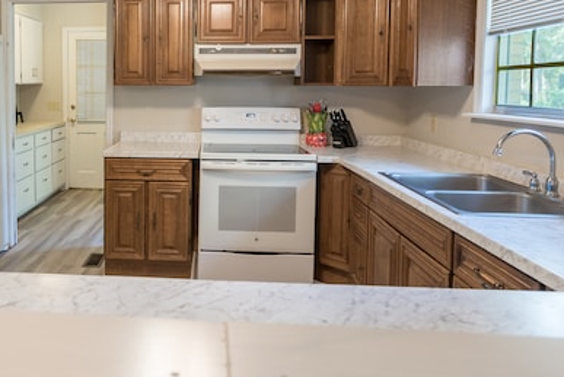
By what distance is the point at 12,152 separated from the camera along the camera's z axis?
3725mm

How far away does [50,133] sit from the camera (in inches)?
199

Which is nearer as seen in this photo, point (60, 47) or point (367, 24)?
point (367, 24)

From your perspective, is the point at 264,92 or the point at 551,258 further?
the point at 264,92

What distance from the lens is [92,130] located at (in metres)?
5.62

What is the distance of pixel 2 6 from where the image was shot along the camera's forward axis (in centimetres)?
347

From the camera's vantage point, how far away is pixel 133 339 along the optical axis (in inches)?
21.1

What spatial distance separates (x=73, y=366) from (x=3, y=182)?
12.4 ft

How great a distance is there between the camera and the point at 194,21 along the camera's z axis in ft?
10.4

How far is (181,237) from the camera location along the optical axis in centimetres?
317

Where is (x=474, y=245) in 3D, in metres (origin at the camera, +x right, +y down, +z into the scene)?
(0.63, 0.18, 1.59)

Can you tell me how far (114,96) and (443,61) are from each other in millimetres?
2497

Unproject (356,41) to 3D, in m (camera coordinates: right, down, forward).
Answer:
(0.51, -1.03, 3.12)

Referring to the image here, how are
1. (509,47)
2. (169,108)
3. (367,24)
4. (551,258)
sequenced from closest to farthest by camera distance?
(551,258) < (509,47) < (367,24) < (169,108)

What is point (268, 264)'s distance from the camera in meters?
3.13

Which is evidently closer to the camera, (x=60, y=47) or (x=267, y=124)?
(x=267, y=124)

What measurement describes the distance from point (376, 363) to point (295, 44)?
297cm

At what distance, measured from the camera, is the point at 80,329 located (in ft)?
1.80

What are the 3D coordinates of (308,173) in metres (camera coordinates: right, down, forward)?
(0.17, -0.11, 3.04)

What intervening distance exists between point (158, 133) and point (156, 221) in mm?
850

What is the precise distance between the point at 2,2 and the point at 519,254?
13.2ft

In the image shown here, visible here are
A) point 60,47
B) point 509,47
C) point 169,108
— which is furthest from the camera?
point 60,47

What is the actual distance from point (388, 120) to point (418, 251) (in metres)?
1.88
